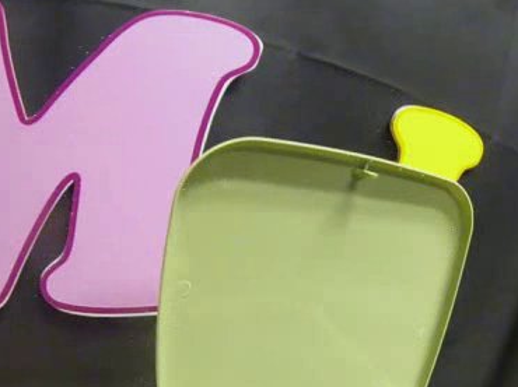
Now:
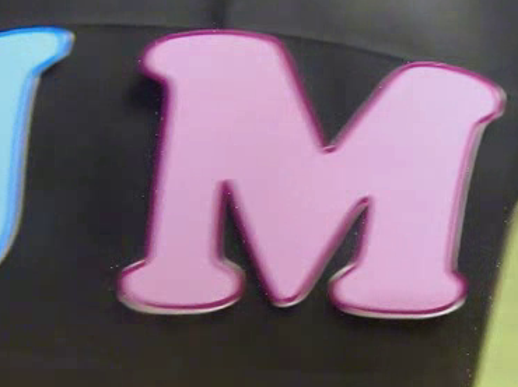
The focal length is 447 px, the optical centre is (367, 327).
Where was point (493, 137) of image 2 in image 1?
[244, 94]
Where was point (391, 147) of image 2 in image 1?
[106, 111]
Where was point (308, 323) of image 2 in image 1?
[28, 327]
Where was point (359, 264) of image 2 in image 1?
[67, 256]
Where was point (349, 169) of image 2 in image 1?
[54, 142]
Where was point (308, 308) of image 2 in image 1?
[23, 310]
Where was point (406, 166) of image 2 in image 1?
[123, 134]
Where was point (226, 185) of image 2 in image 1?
out of view
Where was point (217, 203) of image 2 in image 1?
out of view
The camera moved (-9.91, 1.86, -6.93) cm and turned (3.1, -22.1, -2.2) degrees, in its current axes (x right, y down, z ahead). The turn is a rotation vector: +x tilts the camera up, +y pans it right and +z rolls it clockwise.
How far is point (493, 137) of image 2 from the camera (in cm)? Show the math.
Match in image 1: (244, 94)
Lens distortion: too large to triangulate
Estimated depth ≈ 42.0 cm
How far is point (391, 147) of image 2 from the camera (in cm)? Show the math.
Match in image 1: (106, 111)
Lens distortion: too large to triangulate
Estimated depth ≈ 39.8 cm
